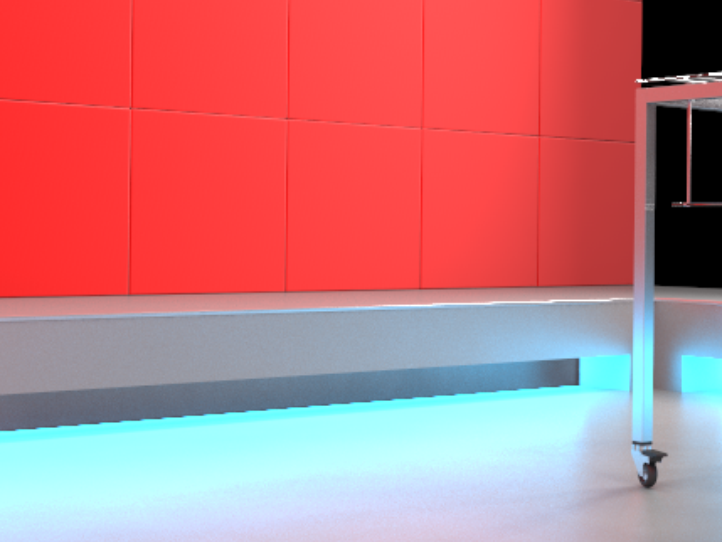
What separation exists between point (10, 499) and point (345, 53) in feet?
7.64

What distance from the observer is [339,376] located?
371cm

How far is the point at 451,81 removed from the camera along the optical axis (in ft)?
15.4

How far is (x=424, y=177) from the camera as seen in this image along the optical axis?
182 inches

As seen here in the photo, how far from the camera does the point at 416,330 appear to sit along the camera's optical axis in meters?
3.60

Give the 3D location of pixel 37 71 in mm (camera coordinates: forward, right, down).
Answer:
(3857, -824, -511)

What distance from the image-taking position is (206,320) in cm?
325

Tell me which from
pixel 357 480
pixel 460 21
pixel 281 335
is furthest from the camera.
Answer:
pixel 460 21

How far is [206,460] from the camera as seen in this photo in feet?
9.18

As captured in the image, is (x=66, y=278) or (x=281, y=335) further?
(x=66, y=278)

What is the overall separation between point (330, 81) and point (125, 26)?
677 mm

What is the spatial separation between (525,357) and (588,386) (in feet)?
1.41

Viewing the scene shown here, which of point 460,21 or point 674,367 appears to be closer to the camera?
point 674,367

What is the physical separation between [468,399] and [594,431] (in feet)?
2.14

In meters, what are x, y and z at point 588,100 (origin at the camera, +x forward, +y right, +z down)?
(5.04, 0.78, -0.58)

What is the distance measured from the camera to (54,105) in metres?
3.89

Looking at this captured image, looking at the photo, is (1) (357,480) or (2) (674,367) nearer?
(1) (357,480)

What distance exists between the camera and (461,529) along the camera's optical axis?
215 centimetres

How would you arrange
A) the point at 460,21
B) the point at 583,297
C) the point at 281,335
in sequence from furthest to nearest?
the point at 460,21 → the point at 583,297 → the point at 281,335

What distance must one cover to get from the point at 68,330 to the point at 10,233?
0.85m

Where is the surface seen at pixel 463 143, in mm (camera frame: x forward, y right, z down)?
(4718, 326, -404)

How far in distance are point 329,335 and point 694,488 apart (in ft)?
3.81

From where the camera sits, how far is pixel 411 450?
2.93 m
